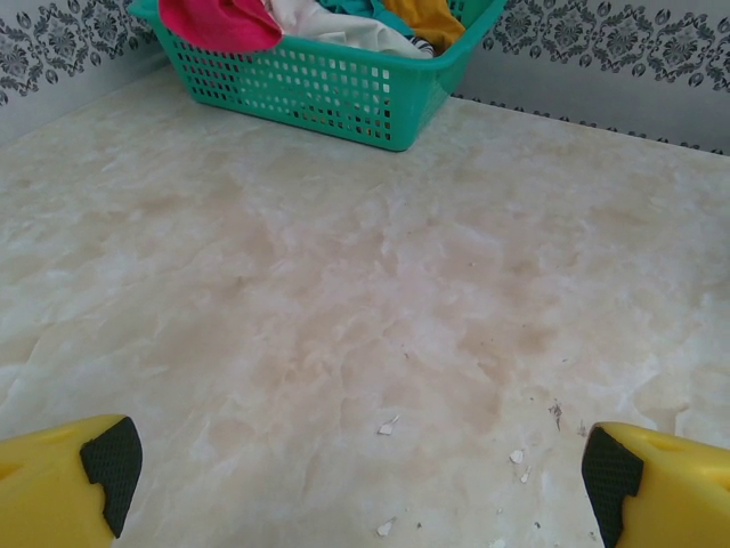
What's the camera depth reading for the point at (545, 119)? (Unit: centimetres) Roughly is fine.
Answer:
52 cm
Quick one: the white t-shirt @ (331, 32) or the orange t-shirt @ (431, 17), which is farther out from the camera?
Answer:
The orange t-shirt
Which is at a greater distance from the camera, the point at (382, 322) or the point at (173, 529)?
Answer:
The point at (382, 322)
Give the depth of the point at (441, 106) relative to the camera. (Unit: centimetres) Roughly is fine.
Answer:
54 cm
I need to know which is nearer the camera, the point at (398, 111) or the point at (467, 395).
Answer:
The point at (467, 395)
